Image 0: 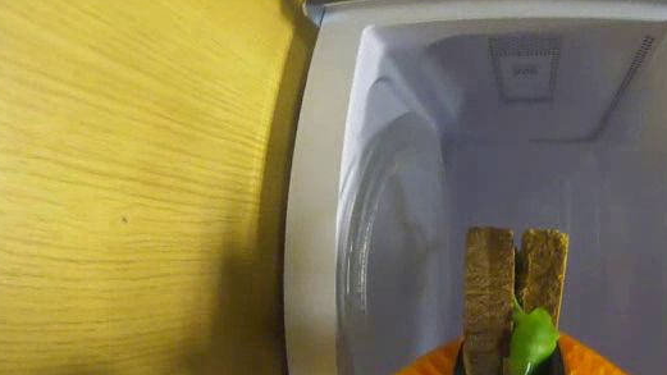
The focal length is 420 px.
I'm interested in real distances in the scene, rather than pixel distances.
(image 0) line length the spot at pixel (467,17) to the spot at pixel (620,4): 8.2 centimeters
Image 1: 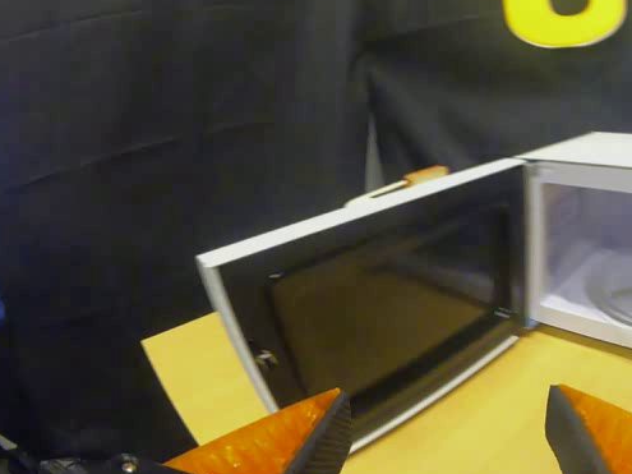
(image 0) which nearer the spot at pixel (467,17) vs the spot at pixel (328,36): the spot at pixel (467,17)
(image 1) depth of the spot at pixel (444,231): 34.6 centimeters
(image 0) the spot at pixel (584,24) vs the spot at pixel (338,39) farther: the spot at pixel (338,39)
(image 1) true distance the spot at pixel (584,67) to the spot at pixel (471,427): 75.9 centimeters
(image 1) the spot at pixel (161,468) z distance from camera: 8.4 centimeters
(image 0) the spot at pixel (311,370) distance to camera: 19.8 centimeters
